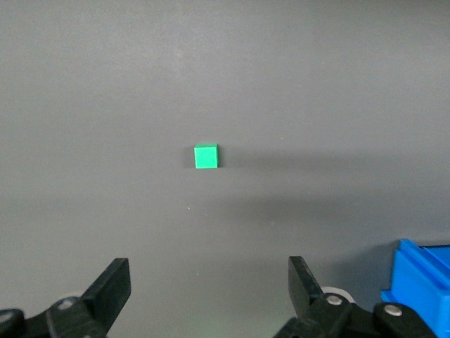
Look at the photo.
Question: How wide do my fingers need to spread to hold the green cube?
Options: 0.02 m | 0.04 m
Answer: 0.04 m

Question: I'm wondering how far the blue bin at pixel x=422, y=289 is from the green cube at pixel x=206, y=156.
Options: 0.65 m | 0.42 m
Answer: 0.42 m

